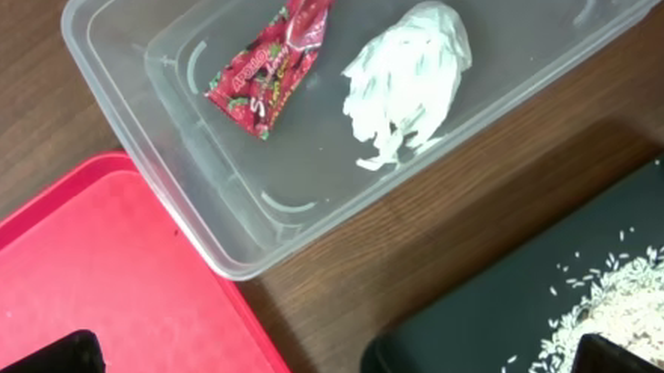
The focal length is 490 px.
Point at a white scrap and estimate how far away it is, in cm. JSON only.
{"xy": [406, 70], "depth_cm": 31.8}
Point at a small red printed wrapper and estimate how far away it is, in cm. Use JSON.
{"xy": [255, 85], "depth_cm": 34.5}
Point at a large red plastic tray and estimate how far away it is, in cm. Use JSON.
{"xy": [88, 263], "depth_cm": 37.4}
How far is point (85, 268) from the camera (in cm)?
37.5
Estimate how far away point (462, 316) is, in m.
0.339
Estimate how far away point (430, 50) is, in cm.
31.0
